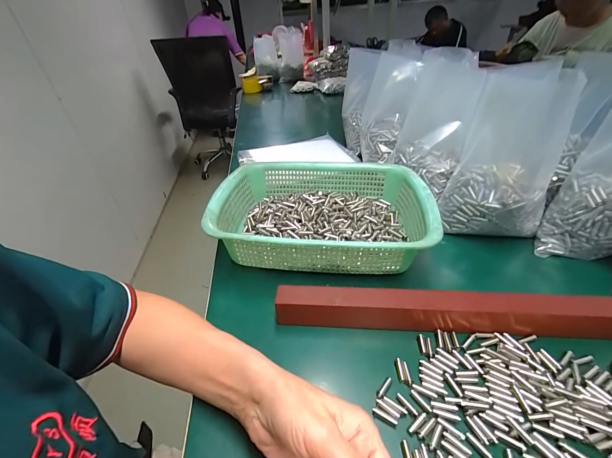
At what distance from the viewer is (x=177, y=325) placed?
0.28m

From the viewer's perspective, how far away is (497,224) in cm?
39.7

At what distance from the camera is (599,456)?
0.21 m

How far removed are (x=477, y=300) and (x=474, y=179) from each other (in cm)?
19.4

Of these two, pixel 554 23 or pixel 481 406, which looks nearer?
pixel 481 406

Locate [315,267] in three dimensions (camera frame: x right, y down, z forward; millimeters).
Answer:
(13, 50, 368)

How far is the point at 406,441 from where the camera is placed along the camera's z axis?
0.740ft

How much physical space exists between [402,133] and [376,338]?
1.154 ft

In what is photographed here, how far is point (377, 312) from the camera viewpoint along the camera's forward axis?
0.30 meters

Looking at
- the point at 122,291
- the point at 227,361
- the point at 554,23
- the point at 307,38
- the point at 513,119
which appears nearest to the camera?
the point at 227,361

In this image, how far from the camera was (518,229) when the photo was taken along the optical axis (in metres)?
0.40

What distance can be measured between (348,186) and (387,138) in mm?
164

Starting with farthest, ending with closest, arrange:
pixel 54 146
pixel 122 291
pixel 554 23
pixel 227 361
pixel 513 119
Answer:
pixel 54 146
pixel 554 23
pixel 513 119
pixel 122 291
pixel 227 361

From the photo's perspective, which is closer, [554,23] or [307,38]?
[554,23]

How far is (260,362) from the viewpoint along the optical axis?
221mm

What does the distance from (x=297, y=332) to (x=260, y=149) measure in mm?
480

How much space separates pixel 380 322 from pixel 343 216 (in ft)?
0.61

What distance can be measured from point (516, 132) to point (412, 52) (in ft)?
1.23

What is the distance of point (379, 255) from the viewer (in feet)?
1.11

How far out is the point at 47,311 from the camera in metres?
0.21

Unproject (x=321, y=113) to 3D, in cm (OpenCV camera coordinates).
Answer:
(7.5, -54.6, 134.3)

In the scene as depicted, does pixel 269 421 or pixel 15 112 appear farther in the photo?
pixel 15 112

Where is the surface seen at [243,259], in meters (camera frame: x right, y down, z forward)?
(-0.083, 0.040, 0.375)
